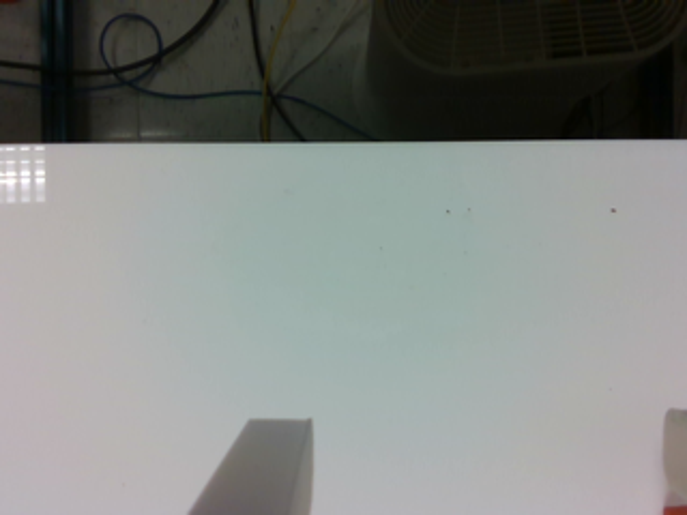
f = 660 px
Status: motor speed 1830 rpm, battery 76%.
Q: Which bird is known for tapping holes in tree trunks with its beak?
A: The woodpecker
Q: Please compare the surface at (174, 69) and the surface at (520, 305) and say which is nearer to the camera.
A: The surface at (520, 305).
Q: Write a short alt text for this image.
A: An empty white tabletop seen from above, with cables on the floor behind it.
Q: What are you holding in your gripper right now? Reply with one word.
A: Nothing
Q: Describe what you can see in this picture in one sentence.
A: A mostly bare white surface fills the view, with pale gripper fingers at the bottom edge and a floor with loose cables and a grey object with a slatted top beyond it.
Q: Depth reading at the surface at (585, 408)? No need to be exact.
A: 32 centimetres.
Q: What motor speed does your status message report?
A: 1830 rpm
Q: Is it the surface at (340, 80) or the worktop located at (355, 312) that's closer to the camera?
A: The worktop located at (355, 312).
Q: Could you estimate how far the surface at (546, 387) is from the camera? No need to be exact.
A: 32 centimetres.
